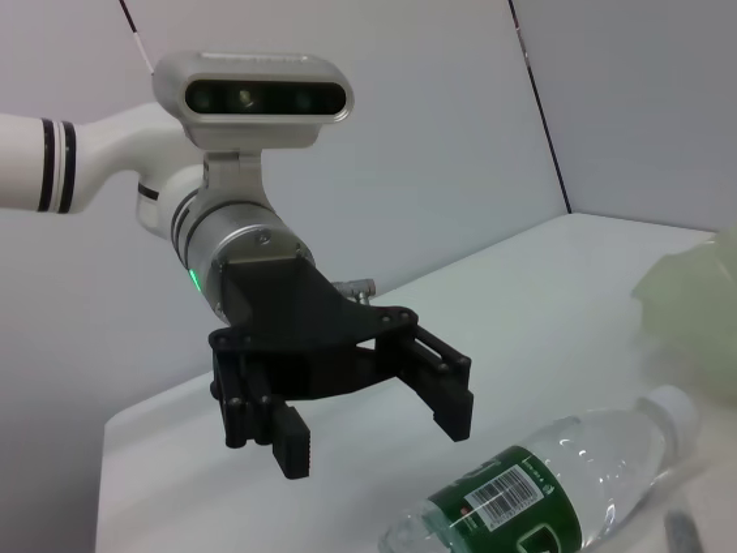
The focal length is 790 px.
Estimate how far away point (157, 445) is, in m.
0.74
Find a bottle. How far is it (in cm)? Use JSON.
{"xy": [511, 522], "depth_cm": 35.7}
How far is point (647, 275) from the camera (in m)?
0.55
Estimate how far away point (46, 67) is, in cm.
77.7
